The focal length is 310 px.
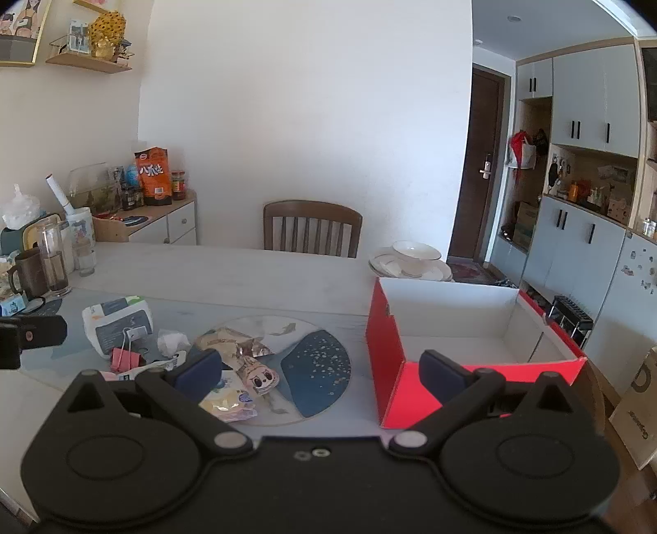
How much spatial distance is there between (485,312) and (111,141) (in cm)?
152.7

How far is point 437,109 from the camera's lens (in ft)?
3.895

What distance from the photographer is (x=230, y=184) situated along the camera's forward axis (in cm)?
136.5

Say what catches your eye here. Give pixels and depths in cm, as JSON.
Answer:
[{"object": "red box", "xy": [451, 328], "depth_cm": 50.5}]

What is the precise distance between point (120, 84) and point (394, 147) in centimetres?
133.8

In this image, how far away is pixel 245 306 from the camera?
56.7 centimetres

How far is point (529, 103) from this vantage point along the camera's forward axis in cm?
217.8

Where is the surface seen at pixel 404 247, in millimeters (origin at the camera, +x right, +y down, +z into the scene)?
(190, -78, 690)

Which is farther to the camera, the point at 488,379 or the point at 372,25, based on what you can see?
the point at 372,25

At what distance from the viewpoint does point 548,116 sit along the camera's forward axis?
6.881ft

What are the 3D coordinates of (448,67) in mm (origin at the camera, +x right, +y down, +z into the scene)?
(593, -1003, 1087)

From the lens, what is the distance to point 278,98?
1.192 metres

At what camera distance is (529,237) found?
2275mm

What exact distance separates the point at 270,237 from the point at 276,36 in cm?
97.6

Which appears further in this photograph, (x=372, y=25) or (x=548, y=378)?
(x=372, y=25)

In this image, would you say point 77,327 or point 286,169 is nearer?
point 77,327

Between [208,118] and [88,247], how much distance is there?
899 mm

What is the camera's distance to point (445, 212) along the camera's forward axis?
140.3cm
